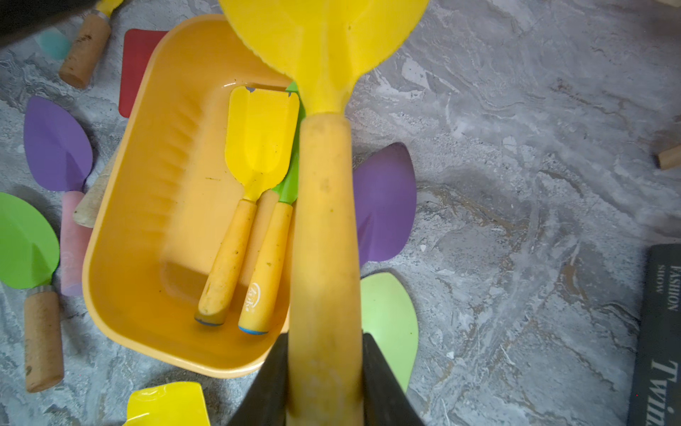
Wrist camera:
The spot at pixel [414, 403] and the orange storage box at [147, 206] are 28.5 cm apart.
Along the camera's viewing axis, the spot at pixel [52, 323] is 22.7 cm out.
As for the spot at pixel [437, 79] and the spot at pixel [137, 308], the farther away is the spot at pixel [437, 79].
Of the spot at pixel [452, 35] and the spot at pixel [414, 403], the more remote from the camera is the spot at pixel [452, 35].
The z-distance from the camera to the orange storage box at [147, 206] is 21.5 cm.
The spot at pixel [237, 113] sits 22.8 cm from the camera.
